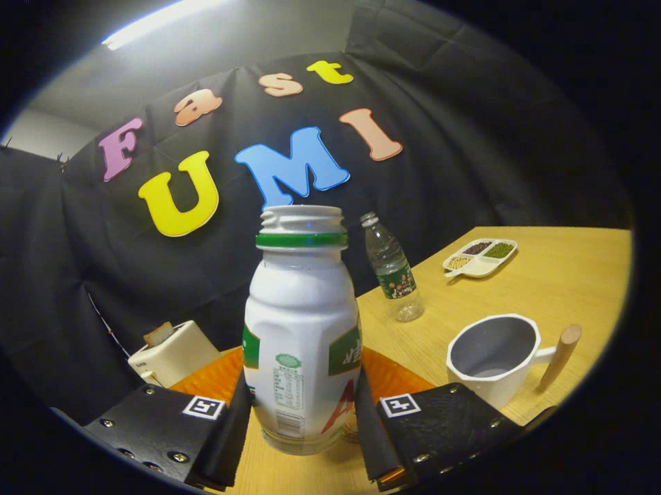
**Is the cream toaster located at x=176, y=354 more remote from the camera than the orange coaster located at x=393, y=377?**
yes

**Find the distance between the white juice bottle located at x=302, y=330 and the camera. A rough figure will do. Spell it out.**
three inches

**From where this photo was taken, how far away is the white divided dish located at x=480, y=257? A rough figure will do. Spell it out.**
sixteen inches

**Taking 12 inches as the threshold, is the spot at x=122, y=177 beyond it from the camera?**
yes

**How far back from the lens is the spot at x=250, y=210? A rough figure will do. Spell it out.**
twenty-eight inches

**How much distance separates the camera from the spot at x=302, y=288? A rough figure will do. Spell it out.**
three inches

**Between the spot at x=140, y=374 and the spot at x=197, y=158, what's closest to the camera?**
the spot at x=140, y=374

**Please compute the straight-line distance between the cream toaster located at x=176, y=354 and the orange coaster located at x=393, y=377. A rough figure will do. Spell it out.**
fifteen inches

